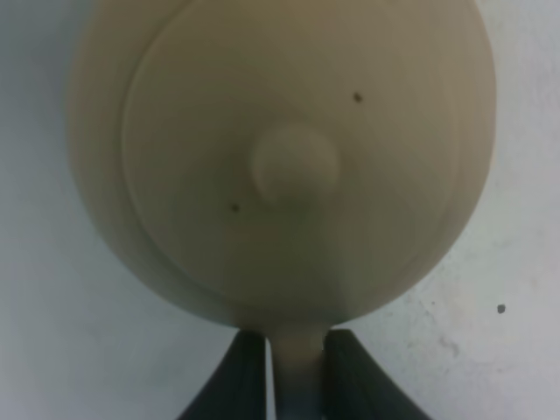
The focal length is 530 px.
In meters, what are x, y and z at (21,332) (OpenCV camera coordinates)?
(-0.088, 0.043, 0.184)

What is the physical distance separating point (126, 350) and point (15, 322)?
0.04 meters

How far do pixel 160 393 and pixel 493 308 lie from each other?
11.8 centimetres

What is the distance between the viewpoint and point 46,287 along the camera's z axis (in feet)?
0.59

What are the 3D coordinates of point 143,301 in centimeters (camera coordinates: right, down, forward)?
(-4.5, 3.2, 18.0)

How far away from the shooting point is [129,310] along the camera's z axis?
0.594ft

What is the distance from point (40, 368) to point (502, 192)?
0.544 ft

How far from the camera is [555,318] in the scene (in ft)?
0.59

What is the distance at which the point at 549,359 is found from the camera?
0.18 meters

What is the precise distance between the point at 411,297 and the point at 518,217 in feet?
0.14

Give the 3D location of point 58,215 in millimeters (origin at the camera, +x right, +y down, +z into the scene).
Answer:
(-70, 3, 171)

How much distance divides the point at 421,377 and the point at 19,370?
14.0 centimetres

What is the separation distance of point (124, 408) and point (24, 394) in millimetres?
36

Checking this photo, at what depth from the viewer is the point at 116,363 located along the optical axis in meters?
0.19

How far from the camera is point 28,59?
0.16 metres

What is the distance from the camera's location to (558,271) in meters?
0.17

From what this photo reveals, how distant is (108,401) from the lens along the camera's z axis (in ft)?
0.63

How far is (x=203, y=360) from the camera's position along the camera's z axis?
18.7 cm
